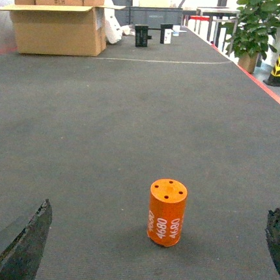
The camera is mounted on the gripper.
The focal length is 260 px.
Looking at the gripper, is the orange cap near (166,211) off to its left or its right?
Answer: From what I can see, right.
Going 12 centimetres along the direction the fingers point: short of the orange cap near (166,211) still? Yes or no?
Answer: Yes.
